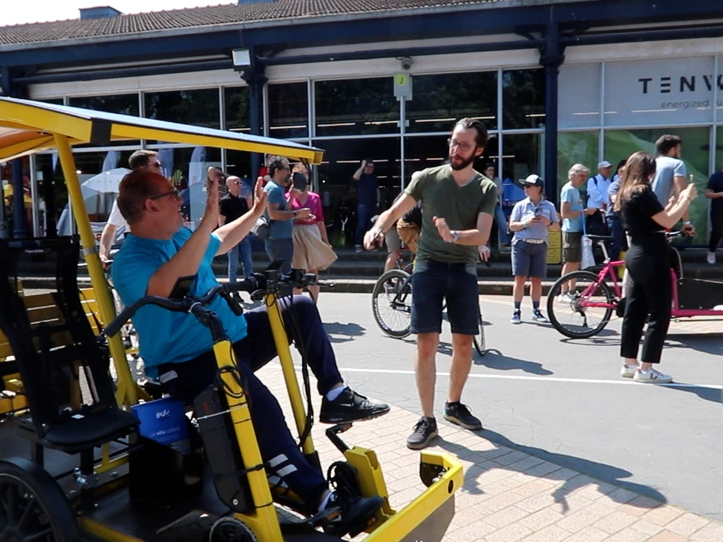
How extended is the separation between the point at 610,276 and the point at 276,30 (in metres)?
9.35

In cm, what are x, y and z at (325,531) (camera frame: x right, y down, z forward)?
(-14, 103, 306)

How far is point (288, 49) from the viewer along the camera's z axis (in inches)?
626

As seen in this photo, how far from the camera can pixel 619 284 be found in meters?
8.44

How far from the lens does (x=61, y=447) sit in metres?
2.90

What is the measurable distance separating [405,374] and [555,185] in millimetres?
8654

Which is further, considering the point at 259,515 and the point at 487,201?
the point at 487,201

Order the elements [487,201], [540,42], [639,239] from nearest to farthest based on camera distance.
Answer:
[487,201] → [639,239] → [540,42]

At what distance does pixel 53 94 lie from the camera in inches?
694

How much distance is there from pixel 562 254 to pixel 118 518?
34.1 feet

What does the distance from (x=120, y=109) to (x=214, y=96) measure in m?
2.28

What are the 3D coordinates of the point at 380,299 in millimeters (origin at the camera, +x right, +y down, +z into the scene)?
(215, 323, 8771)

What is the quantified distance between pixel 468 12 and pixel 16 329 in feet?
40.8

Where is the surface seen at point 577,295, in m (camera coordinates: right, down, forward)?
(2.34, 0.27, 8.44)

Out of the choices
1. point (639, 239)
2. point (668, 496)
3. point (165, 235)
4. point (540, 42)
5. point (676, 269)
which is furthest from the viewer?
point (540, 42)

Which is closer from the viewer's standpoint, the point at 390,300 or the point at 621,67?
the point at 390,300

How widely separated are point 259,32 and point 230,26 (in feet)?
1.97

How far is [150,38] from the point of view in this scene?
15.9 meters

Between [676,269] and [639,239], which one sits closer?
[639,239]

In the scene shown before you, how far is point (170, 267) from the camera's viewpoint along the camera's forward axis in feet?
10.4

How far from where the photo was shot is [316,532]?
10.1 feet

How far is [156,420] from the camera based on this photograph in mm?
3202

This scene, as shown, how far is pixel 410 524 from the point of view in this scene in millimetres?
2831
